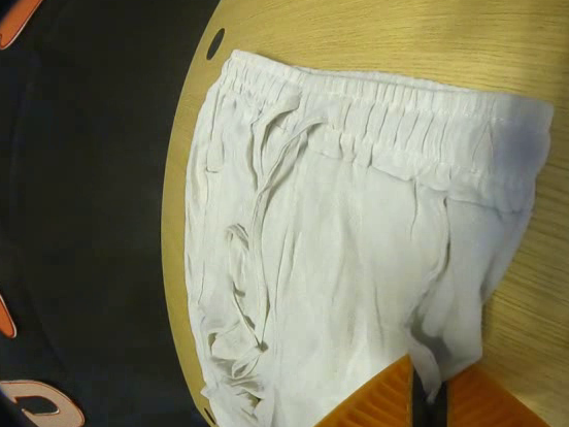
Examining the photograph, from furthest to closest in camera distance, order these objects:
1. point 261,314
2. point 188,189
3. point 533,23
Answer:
point 188,189 > point 261,314 > point 533,23

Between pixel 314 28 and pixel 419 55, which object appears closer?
pixel 419 55

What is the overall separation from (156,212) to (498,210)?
2.068 feet

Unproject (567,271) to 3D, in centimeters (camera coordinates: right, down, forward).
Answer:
(9.1, 2.3, 7.8)

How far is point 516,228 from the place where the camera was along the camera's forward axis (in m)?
0.094

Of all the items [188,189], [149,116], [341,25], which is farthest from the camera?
[149,116]

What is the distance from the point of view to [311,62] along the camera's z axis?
0.688 feet

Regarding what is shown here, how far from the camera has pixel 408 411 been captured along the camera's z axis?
0.274 feet

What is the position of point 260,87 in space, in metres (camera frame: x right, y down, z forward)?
(-0.026, -0.107, 0.242)

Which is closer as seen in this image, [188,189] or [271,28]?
[271,28]

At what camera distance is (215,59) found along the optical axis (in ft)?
1.388

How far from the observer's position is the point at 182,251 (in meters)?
0.486

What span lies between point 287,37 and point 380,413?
0.955 ft

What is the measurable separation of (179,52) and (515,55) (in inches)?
23.65

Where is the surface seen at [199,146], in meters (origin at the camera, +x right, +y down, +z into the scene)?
(-0.093, -0.074, 0.332)

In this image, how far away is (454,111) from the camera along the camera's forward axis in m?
0.113

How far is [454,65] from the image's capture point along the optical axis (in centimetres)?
11.6

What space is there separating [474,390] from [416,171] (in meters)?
0.101

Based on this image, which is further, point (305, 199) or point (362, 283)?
point (305, 199)

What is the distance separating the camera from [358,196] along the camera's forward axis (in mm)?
156

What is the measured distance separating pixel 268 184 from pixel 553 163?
16.9 cm

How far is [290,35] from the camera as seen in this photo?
0.802 feet

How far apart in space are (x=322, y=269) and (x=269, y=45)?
23.2 centimetres
